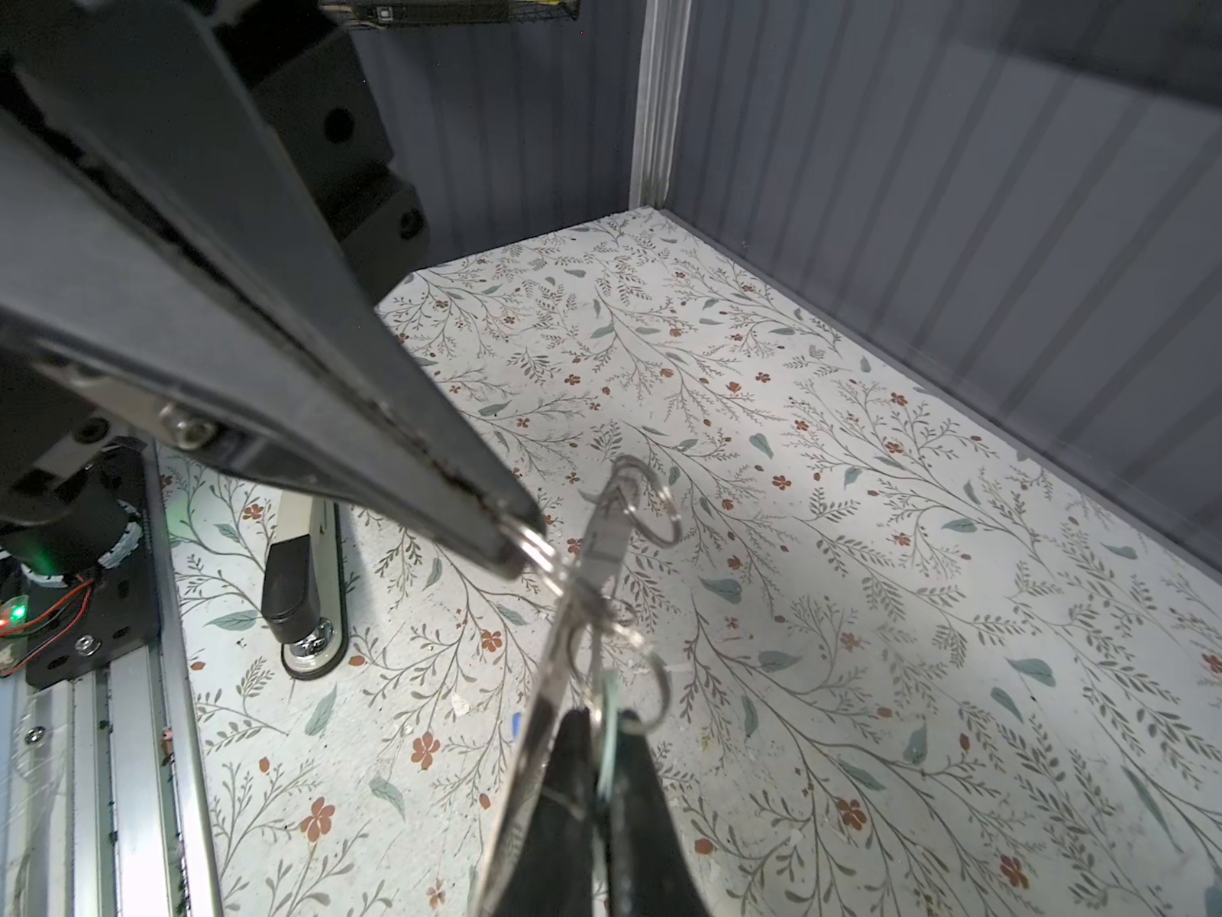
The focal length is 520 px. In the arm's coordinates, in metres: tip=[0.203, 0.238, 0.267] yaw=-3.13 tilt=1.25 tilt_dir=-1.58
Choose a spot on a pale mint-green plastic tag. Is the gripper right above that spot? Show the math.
Pale mint-green plastic tag: pixel (608, 708)
Going straight down, the gripper lands at: (568, 907)
Error right in the picture ≈ 0.001 m
Error up in the picture ≈ 0.002 m
Picture right, in the arm's axes = (cos(yaw), sin(yaw)) = (cos(-3.13), sin(-3.13)) = (-1.000, -0.012)
Picture up, in the arm's axes = (-sin(yaw), cos(yaw)) = (0.012, -1.000)
Move = error right * picture right + error up * picture up = 0.001 * (-1.000, -0.012) + 0.002 * (0.012, -1.000) = (-0.001, -0.002) m
New position = tip + move = (0.203, 0.238) + (-0.001, -0.002) = (0.202, 0.236) m
Length of the move = sqrt((-0.001)^2 + (-0.002)^2) = 0.002 m
Lined up (within 0.02 m)? 0.002 < 0.02, so yes
